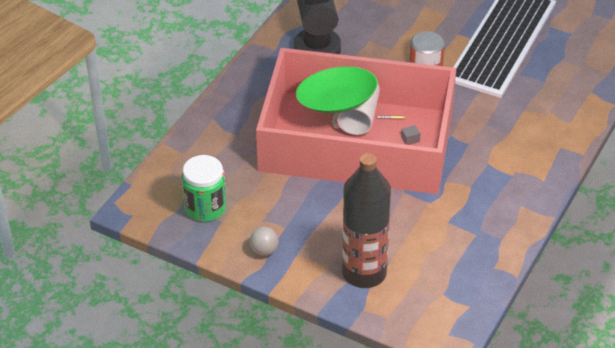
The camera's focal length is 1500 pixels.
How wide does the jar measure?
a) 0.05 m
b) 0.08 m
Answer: b) 0.08 m
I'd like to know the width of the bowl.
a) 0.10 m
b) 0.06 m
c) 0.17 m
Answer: c) 0.17 m
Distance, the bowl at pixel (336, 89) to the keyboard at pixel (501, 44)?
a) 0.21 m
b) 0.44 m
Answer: b) 0.44 m
